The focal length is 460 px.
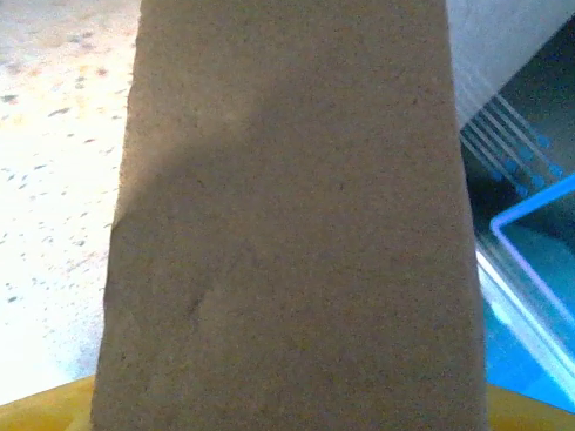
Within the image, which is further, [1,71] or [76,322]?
[76,322]

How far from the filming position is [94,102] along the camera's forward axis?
0.11 m

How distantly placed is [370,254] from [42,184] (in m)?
0.10

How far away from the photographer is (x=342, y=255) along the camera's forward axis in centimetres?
6.4

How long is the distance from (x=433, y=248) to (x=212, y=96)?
40 millimetres

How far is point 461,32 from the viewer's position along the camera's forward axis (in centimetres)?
26.4

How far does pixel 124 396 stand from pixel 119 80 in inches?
3.06

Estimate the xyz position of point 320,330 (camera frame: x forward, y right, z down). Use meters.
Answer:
(0.062, 0.004, 0.015)

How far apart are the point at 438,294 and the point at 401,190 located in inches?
0.59

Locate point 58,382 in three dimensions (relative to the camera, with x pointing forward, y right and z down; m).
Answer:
(0.365, -0.190, 0.138)

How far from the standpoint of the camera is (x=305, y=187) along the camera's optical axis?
6.7 cm

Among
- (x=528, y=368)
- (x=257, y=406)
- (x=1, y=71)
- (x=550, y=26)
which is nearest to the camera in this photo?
(x=257, y=406)

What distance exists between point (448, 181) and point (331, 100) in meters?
0.02

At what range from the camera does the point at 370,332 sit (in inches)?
2.41

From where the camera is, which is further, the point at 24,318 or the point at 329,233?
the point at 24,318

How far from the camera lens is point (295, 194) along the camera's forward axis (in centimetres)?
6.6

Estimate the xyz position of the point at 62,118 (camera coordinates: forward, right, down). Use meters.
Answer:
(0.108, -0.054, -0.023)

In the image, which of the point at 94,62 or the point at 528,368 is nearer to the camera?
the point at 94,62

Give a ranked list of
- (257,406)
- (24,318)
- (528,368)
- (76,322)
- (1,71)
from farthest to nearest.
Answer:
(528,368) → (76,322) → (24,318) → (1,71) → (257,406)

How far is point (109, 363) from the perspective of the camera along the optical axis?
0.06 m

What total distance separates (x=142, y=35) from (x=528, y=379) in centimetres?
89.5

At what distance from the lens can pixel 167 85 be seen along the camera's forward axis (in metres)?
0.07

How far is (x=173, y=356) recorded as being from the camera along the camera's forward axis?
6.2cm
